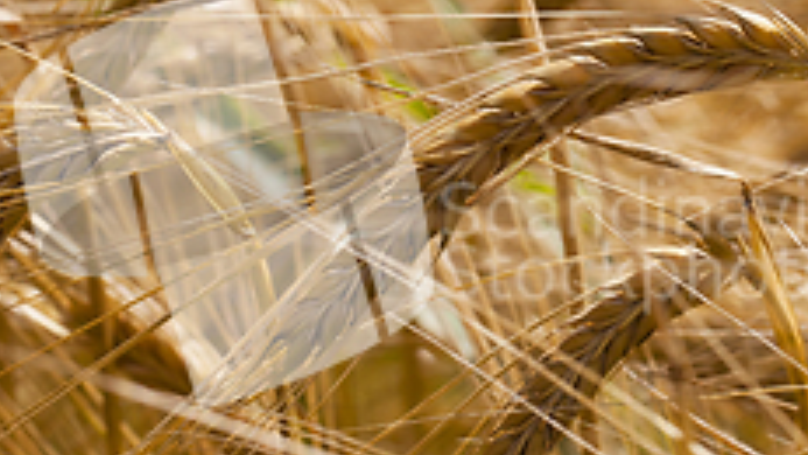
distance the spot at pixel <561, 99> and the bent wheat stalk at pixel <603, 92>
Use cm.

0.7 centimeters

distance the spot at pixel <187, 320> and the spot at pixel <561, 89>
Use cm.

10.7 centimeters

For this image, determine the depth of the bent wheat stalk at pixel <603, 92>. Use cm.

18.9 centimeters

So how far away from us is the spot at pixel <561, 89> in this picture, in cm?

18.6 centimeters

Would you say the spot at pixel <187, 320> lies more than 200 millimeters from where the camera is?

yes

